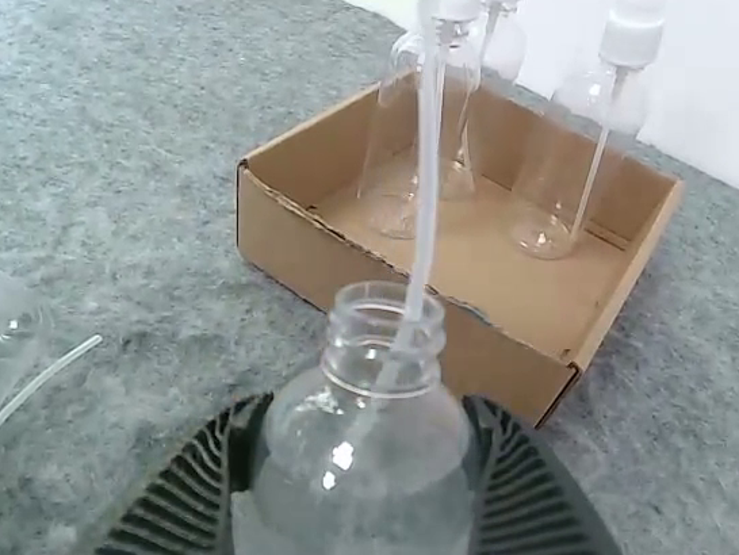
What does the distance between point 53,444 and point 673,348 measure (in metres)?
0.286

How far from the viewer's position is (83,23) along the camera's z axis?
17.97 inches

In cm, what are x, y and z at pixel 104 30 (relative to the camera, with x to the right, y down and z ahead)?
(-19.5, -18.2, 45.4)

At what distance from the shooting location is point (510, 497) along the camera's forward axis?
0.096 metres

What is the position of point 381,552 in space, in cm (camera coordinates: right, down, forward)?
(0.2, 4.7, 10.3)

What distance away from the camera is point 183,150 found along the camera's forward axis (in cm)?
36.8

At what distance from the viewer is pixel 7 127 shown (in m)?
0.355

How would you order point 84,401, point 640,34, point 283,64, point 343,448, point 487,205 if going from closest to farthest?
point 343,448 → point 84,401 → point 640,34 → point 487,205 → point 283,64

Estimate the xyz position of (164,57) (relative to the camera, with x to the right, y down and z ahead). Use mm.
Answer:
(-146, -157, 440)

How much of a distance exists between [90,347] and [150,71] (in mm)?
248

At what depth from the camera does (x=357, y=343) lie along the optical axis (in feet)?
0.354

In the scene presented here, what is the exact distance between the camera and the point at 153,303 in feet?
0.898

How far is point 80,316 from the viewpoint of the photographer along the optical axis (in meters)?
0.261

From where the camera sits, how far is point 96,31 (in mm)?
451

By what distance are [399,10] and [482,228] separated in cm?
28.7

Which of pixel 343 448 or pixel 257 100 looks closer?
pixel 343 448

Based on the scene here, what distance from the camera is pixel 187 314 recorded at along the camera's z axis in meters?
0.272

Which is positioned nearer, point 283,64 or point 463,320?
point 463,320

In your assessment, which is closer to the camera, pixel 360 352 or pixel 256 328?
pixel 360 352

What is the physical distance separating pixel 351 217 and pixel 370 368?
24.5 cm

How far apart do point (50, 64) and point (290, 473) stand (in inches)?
16.03

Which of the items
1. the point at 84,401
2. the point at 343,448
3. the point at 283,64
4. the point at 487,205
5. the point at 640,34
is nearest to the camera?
the point at 343,448

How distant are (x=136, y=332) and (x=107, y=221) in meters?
0.076
